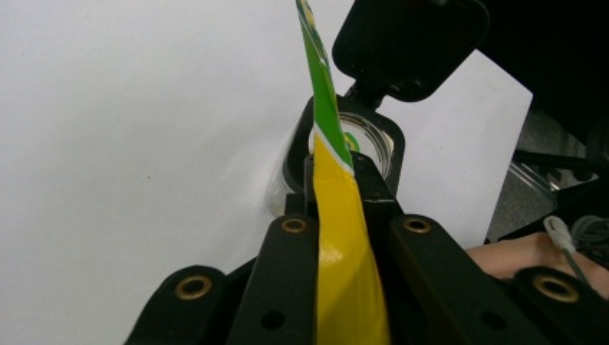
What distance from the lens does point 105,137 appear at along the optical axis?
240 millimetres

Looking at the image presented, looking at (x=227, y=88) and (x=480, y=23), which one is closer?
(x=480, y=23)

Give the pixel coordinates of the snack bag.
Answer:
[338, 243]

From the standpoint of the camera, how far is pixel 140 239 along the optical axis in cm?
22.3

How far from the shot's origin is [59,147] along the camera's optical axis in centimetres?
22.9

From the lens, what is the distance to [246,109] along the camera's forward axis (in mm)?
282

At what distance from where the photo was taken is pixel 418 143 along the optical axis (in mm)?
323

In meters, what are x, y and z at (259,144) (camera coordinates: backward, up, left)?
(-0.274, 0.024, 0.038)

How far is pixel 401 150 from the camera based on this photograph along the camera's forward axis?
211 mm

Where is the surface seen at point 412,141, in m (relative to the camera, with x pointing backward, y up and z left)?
(-0.321, 0.031, -0.114)

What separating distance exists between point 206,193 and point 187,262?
0.054 metres

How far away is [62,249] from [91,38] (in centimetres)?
17.7

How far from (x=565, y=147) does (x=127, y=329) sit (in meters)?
1.587

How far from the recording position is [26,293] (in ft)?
0.639

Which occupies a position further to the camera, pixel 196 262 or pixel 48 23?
pixel 48 23

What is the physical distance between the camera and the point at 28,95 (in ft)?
0.770

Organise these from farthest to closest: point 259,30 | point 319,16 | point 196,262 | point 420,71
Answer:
point 319,16, point 259,30, point 196,262, point 420,71

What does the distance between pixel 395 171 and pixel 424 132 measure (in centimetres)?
14.9
